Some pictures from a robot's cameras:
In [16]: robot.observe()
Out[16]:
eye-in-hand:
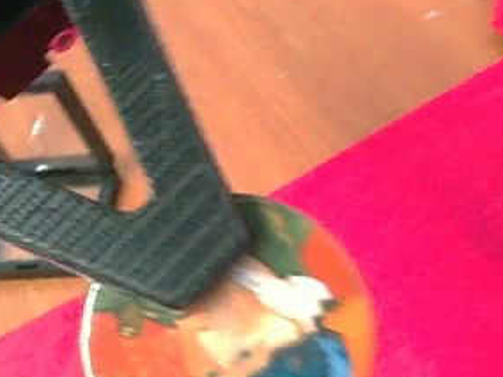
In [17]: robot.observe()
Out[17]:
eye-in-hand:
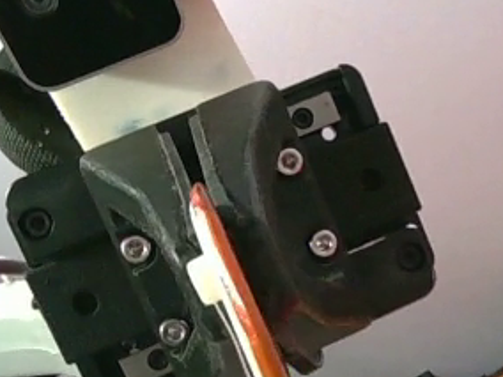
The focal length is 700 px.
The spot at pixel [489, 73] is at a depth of 61.0cm.
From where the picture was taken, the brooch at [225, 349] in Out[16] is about 10.1cm away.
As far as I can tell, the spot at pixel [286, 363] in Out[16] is 10.1cm from the camera.
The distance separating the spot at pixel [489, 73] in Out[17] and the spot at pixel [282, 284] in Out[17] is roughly 55.5cm.
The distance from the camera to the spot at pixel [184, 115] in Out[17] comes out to 17.5cm.
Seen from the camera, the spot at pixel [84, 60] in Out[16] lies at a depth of 50.5cm.
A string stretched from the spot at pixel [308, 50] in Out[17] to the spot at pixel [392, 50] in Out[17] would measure 7.4cm.
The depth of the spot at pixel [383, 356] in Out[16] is 30.6cm.
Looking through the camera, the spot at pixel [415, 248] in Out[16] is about 33.9cm away.
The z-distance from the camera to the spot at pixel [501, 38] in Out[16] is 42.6cm.
